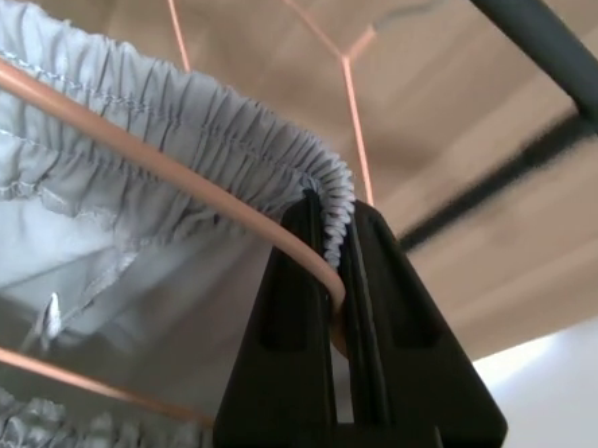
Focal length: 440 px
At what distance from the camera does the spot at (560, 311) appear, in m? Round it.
0.91 m.
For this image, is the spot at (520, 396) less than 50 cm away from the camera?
No.
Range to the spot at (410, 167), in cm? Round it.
72 cm.
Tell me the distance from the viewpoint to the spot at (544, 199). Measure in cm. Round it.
73 cm.
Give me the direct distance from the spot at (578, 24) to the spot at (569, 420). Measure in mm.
756 mm.
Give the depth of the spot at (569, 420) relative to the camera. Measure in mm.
866 mm.
